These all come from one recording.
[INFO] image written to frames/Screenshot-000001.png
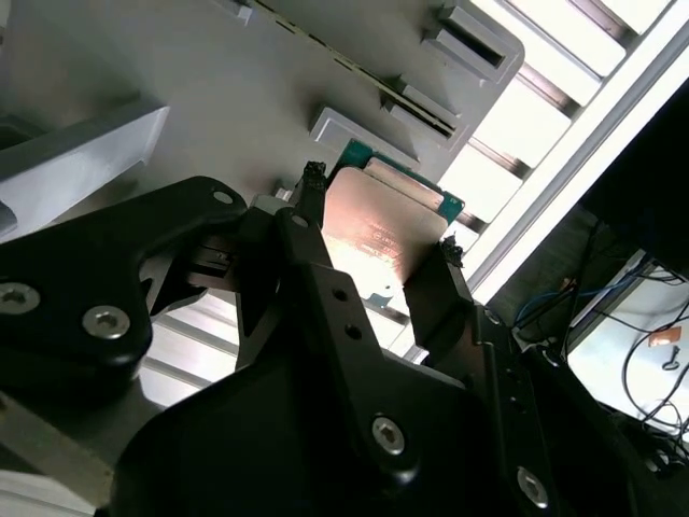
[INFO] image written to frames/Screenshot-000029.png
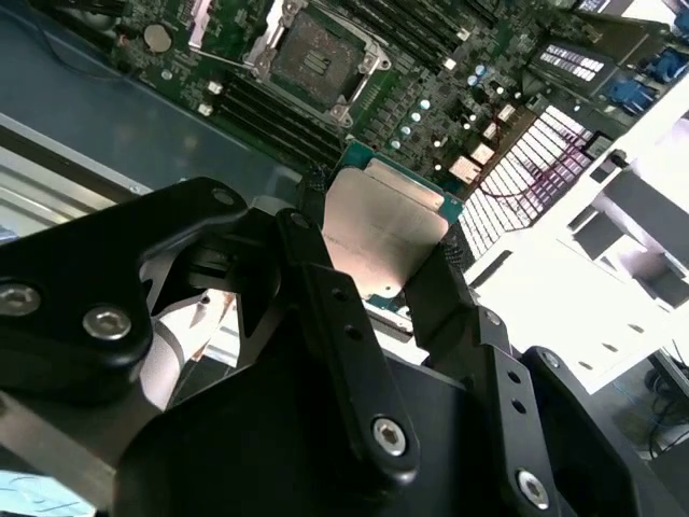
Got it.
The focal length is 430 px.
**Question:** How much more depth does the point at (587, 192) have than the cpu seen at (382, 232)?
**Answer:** 0.093 metres

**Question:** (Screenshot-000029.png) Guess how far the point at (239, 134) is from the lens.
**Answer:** 0.372 metres

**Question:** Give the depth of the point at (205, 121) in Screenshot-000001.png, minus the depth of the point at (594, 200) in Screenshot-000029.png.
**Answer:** -0.204 metres

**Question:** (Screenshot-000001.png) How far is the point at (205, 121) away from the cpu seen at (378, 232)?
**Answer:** 0.125 metres

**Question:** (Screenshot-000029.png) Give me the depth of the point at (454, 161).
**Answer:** 0.363 metres

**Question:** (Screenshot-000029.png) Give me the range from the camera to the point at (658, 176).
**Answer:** 0.404 metres

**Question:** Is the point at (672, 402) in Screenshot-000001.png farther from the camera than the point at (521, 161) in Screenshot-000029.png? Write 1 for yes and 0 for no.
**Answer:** 1

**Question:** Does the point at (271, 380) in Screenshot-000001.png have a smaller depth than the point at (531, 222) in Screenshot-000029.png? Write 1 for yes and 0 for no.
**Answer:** 1

